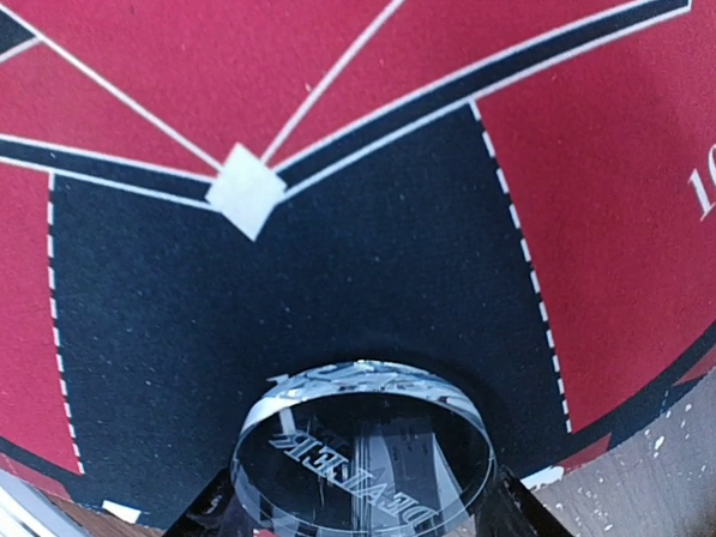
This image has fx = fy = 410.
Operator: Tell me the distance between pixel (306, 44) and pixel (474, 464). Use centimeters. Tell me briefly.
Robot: From pixel (306, 44) to pixel (474, 464) it is 9 centimeters.
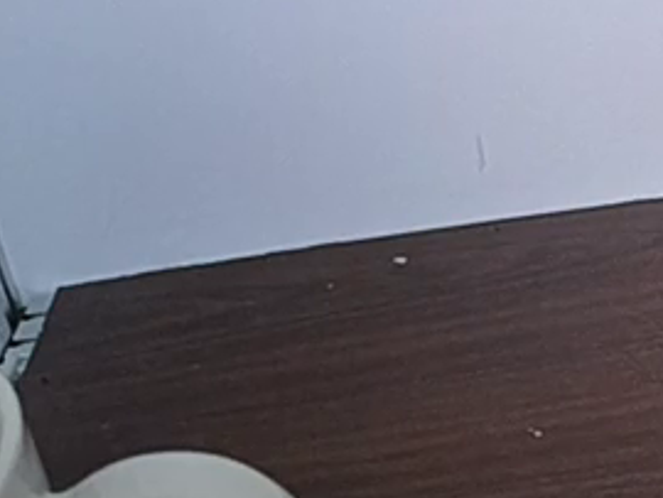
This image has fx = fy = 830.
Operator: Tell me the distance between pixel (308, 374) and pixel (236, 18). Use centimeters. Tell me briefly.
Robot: From pixel (308, 374) to pixel (236, 18) it is 20 centimeters.
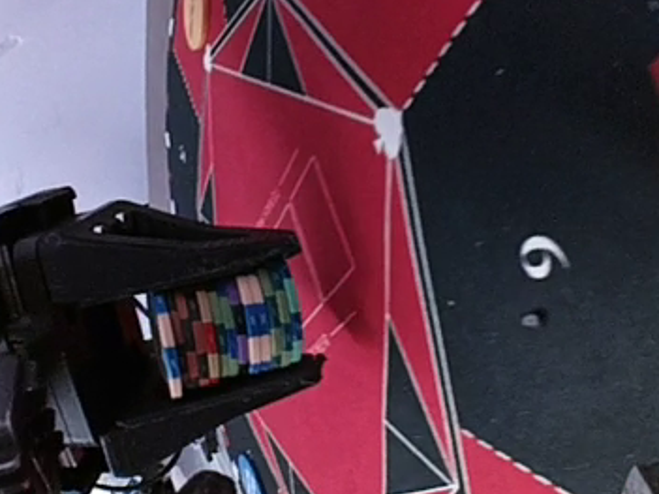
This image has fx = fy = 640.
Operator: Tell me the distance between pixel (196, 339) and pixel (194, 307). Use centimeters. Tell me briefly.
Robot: From pixel (196, 339) to pixel (194, 307) it is 1 centimeter.
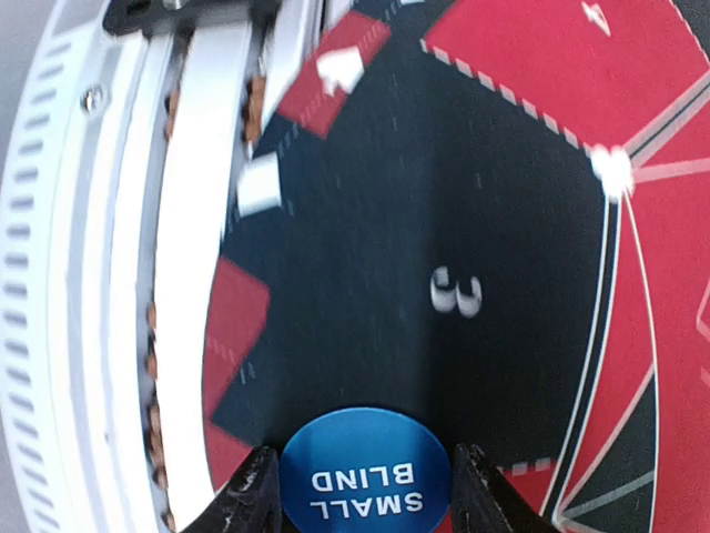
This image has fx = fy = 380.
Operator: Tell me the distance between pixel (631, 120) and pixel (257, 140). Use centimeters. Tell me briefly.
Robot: From pixel (631, 120) to pixel (257, 140) it is 12 centimeters.
